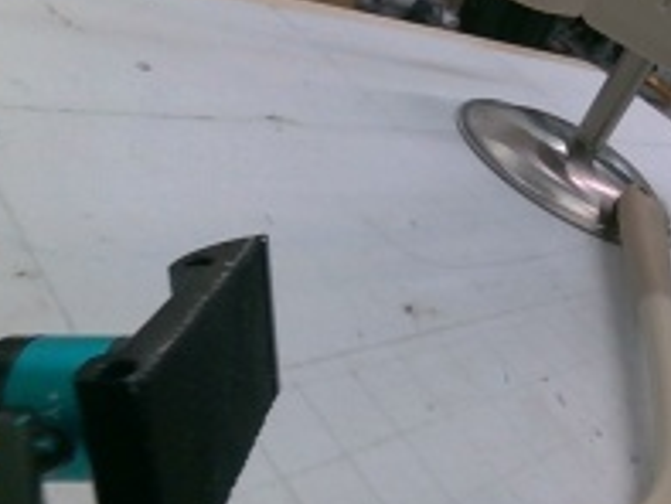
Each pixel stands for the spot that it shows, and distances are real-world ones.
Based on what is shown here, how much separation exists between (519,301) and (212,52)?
184 mm

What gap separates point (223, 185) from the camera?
0.268 metres

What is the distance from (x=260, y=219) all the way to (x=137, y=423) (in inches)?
7.65

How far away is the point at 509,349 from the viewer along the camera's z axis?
25.4 cm

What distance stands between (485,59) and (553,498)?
0.413 meters

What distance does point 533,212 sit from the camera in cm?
35.4

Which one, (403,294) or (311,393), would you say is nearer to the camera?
(311,393)

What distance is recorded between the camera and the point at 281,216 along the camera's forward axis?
0.874 ft

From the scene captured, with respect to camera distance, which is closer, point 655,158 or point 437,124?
point 437,124

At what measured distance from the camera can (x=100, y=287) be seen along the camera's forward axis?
20.6 centimetres

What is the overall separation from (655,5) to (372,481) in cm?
25.7

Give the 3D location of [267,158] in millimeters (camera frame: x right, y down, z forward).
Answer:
(-25, -36, 296)

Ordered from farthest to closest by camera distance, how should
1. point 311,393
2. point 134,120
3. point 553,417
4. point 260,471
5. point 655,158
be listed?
point 655,158
point 134,120
point 553,417
point 311,393
point 260,471

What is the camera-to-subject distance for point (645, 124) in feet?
1.987

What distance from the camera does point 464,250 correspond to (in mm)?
298

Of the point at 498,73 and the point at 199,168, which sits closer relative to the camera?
the point at 199,168

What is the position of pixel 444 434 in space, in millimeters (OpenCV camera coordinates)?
(31, 52, 208)

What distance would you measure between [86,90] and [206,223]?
0.259 feet

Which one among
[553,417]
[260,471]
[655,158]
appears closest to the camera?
[260,471]

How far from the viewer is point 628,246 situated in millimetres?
331

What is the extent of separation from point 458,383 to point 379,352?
0.027 m

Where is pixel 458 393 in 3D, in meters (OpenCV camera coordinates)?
(0.038, 0.043, 0.224)

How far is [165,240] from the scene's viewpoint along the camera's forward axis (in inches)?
9.14
